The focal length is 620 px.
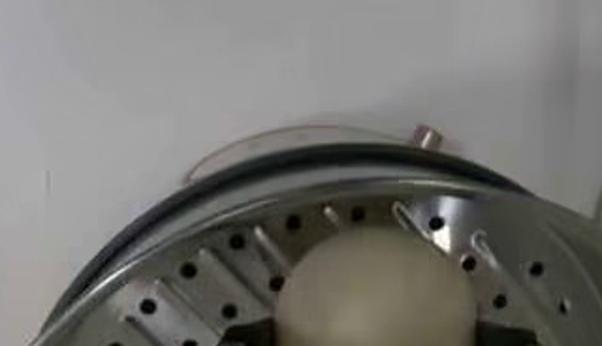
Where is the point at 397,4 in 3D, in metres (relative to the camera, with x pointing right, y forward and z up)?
(0.063, 0.393, 0.107)

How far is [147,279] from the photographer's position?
0.26 meters

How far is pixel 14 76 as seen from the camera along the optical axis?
1.240 ft

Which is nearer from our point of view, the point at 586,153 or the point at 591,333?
the point at 591,333

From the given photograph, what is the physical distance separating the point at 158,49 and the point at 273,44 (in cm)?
7.0

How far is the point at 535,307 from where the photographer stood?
279 mm

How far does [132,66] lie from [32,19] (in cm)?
6.1

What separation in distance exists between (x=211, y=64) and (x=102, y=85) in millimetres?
67

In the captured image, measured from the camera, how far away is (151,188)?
39.7 cm

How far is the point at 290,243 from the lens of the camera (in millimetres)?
259

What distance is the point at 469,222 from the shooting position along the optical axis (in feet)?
0.88

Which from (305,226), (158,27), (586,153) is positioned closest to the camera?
(305,226)

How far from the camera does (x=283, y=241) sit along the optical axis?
0.26 meters

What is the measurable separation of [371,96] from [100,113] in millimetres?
169

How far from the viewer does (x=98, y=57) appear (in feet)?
1.25

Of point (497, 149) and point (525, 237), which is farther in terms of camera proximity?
point (497, 149)

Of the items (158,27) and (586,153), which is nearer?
(158,27)

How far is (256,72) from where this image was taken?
15.41 inches

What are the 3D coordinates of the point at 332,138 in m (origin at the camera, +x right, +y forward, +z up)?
(0.020, 0.389, 0.022)

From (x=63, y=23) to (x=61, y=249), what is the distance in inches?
5.44

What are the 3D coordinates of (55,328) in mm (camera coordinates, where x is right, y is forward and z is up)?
(-71, 183, -45)

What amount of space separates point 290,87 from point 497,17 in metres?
0.14

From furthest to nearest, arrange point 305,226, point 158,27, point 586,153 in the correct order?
point 586,153
point 158,27
point 305,226
